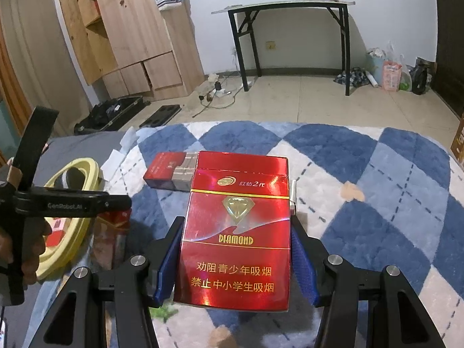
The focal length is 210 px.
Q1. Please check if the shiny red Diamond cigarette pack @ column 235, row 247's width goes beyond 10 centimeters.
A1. Nope

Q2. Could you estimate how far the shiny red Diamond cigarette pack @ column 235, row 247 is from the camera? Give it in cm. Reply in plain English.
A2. 9.9 centimeters, roughly.

